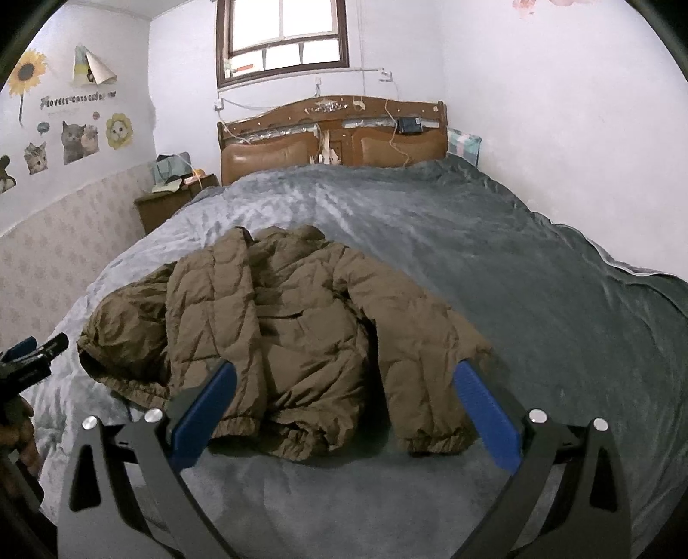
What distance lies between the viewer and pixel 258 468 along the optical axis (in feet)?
0.781

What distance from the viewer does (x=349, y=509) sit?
0.198 m

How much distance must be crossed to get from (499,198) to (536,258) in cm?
58.7

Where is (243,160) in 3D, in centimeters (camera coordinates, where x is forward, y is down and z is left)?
(163.8, -87.5, 72.2)

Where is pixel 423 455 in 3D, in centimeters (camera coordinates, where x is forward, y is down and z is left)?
(24.6, 19.7, -8.9)

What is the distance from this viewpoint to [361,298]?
35.9 centimetres

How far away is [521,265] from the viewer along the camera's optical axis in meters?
0.583

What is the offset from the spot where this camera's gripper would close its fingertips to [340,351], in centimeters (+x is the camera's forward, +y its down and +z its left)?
(20.8, 5.2, 0.7)

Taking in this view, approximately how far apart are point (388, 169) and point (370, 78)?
82.3 cm

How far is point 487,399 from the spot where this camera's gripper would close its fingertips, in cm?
7.2

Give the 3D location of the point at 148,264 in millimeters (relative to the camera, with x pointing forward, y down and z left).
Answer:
(699, -63, 650)

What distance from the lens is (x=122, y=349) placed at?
280 millimetres

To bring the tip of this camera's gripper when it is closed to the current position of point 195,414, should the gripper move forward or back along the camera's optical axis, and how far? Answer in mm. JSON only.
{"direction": "back", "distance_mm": 59}

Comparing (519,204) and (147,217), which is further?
(147,217)

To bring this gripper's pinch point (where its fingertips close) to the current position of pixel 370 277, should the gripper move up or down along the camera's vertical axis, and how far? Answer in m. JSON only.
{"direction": "up", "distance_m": 0.045}

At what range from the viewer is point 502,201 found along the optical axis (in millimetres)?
1016

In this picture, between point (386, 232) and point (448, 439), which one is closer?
point (448, 439)

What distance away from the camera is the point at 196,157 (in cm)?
171.2

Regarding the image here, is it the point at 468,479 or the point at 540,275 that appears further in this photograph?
the point at 540,275

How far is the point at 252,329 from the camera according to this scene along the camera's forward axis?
32.9cm

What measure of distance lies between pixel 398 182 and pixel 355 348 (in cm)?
114.7

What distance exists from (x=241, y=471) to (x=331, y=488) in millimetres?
106

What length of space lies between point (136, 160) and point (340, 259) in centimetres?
207.4

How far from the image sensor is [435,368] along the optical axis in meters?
0.250

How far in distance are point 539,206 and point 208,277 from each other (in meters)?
1.224

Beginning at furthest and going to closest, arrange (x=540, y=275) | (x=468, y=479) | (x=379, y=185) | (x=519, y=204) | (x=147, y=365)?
(x=379, y=185) → (x=519, y=204) → (x=540, y=275) → (x=147, y=365) → (x=468, y=479)

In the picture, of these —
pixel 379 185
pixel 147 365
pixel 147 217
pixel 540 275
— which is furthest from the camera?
pixel 147 217
